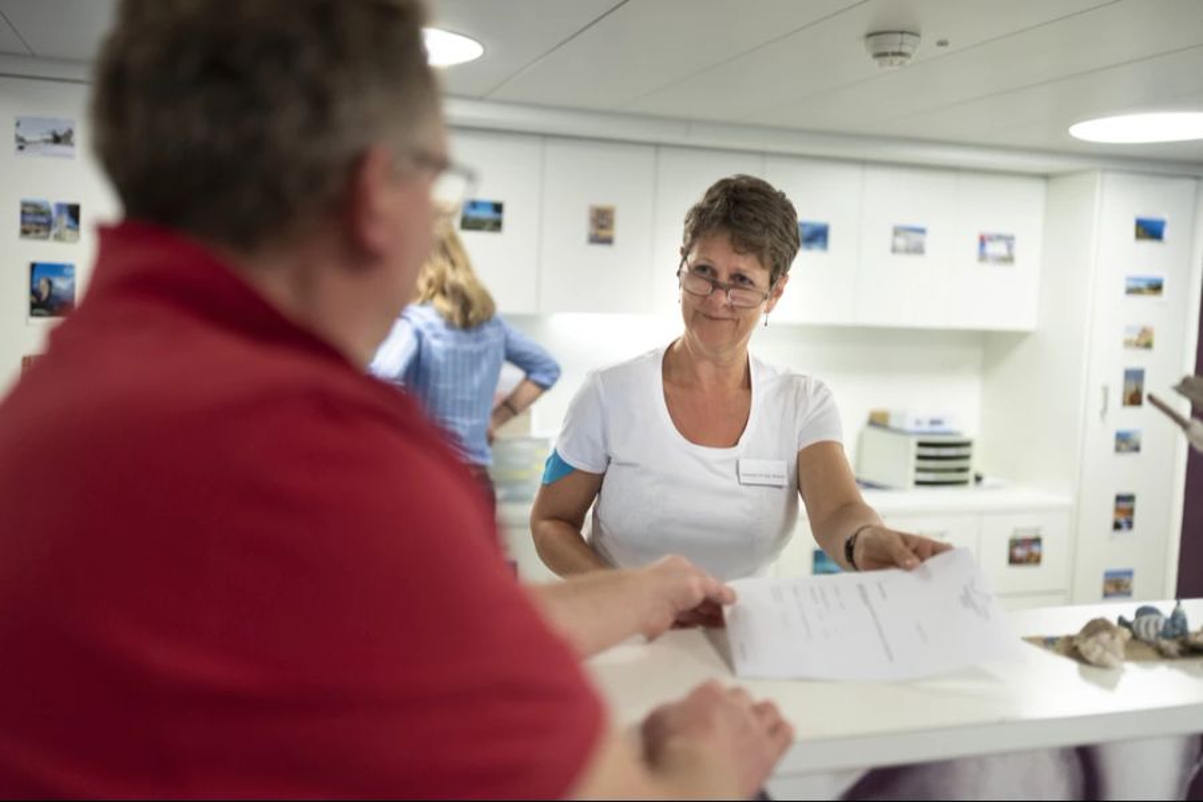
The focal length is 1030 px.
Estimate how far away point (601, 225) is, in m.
3.924
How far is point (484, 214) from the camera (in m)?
3.801
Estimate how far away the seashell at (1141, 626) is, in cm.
138.7
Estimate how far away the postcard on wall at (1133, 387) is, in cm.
437.1
